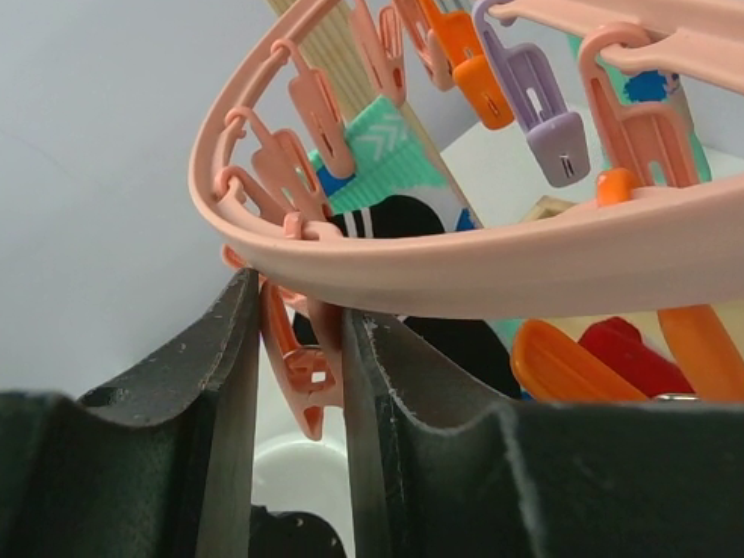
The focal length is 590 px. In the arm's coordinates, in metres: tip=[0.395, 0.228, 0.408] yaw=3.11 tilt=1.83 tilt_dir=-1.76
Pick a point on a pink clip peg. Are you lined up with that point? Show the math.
Pink clip peg: pixel (316, 381)
Where the gripper would land, going straight down: (304, 280)
Offset right in the picture ≈ -0.005 m, after correcting for the viewing angle (in raw pixels, the point is right of the landing spot)
Offset up in the picture ≈ -0.019 m
Picture right, in the arm's axes = (cos(yaw), sin(yaw)) = (cos(3.11), sin(3.11)) = (-1.000, 0.032)
Picture up, in the arm's axes = (-sin(yaw), cos(yaw)) = (-0.032, -1.000)
Move = offset right × picture right + offset up × picture up = -0.005 × (-1.000, 0.032) + (-0.019) × (-0.032, -1.000) = (0.006, 0.019) m
Goal = tip + move = (0.395, 0.228) + (0.006, 0.019) = (0.401, 0.247) m
Distance to move = √(0.006² + 0.019²) = 0.01992 m
Lined up (within 0.02 m)? 0.01992 < 0.02, so yes
